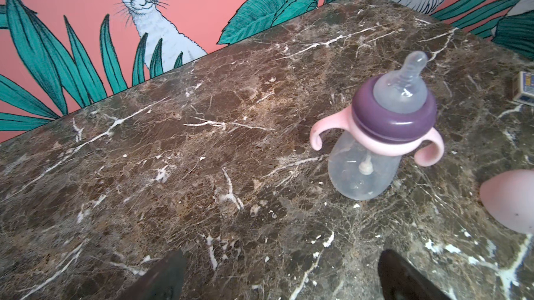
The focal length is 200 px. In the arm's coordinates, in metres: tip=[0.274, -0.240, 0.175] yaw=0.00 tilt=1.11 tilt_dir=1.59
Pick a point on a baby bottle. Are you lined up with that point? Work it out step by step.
Baby bottle: at (386, 123)
Going straight down, the gripper lands at: (285, 284)
Gap right in the picture ≈ 0.085 m
Gap up in the picture ≈ 0.090 m
Picture right, in the arm's axes = (cos(yaw), sin(yaw)) = (cos(0.00), sin(0.00)) = (1.000, 0.000)
Picture up, in the arm's axes = (-sin(yaw), cos(yaw)) = (0.000, 1.000)
Move = gap right × picture right + gap up × picture up = 0.085 × (1.000, 0.000) + 0.090 × (0.000, 1.000) = (0.085, 0.090) m
Goal = tip + move = (0.274, -0.240) + (0.085, 0.090) = (0.359, -0.150) m
Length of the move = √(0.085² + 0.090²) = 0.124 m
Lined up (within 0.02 m)? 0.124 ≥ 0.02, so no
